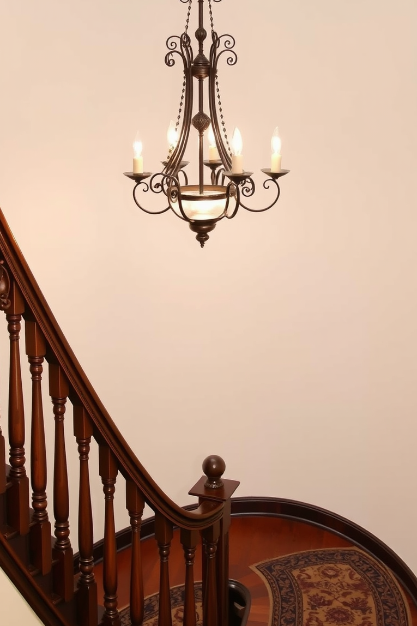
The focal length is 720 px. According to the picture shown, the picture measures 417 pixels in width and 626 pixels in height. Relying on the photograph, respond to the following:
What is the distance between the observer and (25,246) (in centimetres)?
368

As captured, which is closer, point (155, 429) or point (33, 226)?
point (33, 226)

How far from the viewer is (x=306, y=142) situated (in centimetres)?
421

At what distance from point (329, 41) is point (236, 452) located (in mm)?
2555

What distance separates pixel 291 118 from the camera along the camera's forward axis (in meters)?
4.22

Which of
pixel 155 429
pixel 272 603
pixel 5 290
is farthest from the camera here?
pixel 155 429

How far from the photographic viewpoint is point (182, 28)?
4.14 m

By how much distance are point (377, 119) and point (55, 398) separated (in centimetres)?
272

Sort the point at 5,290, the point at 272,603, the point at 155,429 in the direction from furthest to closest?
the point at 155,429
the point at 272,603
the point at 5,290

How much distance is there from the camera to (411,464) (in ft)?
13.4

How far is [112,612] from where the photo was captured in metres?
2.28

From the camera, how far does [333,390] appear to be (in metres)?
4.36

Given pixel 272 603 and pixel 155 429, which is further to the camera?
pixel 155 429

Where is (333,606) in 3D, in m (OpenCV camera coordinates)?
(0.64, 1.50, 3.65)

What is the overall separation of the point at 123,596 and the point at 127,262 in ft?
6.17

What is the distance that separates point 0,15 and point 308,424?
9.41 ft

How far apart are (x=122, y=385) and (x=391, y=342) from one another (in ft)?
5.26

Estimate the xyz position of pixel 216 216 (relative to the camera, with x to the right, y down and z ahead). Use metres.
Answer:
(0.03, -0.36, 2.65)

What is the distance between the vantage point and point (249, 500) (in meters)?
4.70

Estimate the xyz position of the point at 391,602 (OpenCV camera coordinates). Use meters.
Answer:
(0.95, 1.51, 3.72)

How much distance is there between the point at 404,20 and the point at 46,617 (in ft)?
11.1

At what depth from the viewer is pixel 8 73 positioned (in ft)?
11.4

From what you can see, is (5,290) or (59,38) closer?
(5,290)
